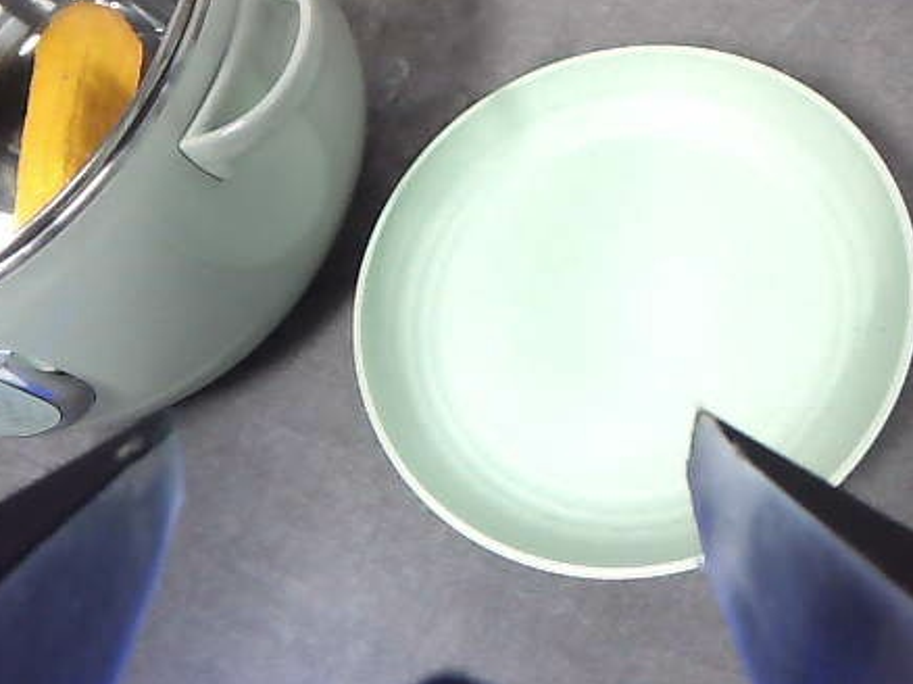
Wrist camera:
(1) Should the gripper translate right or left in the image frame to decrease separation from the corn at 82,111?
(A) left
(B) right
Solution: (A)
(2) To get the plate at 638,307 over to the corn at 82,111, would it have to go right or left in the image?
(A) left
(B) right
Solution: (A)
(3) To get to the plate at 638,307, what vertical direction in the photo does the corn at 82,111 need to move in?
(A) up
(B) down
Solution: (B)
